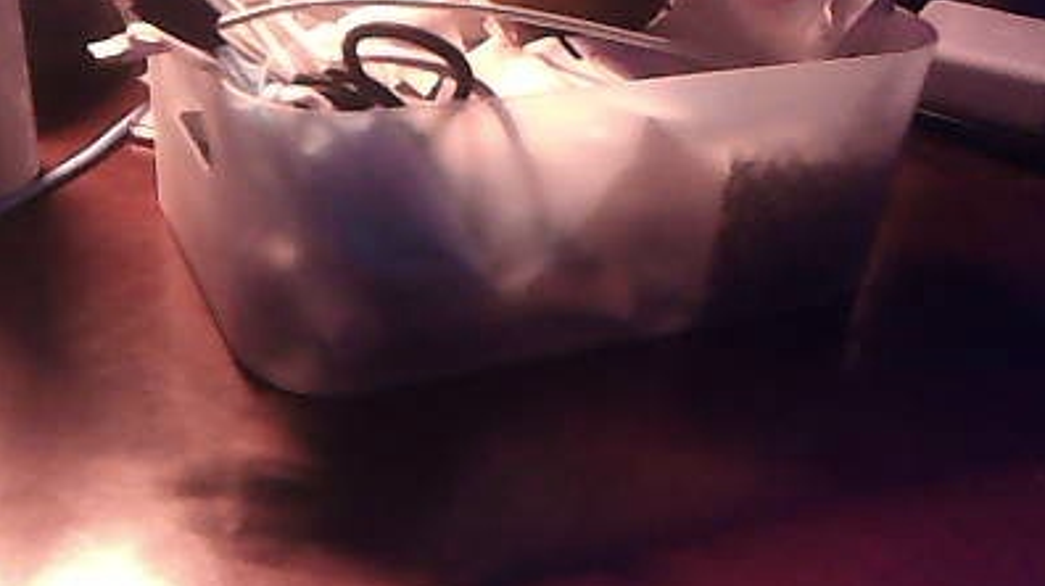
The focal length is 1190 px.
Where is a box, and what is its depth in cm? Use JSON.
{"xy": [378, 246], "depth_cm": 31.1}
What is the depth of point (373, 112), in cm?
28.9
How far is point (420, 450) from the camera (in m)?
0.320
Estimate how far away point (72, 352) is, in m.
0.347
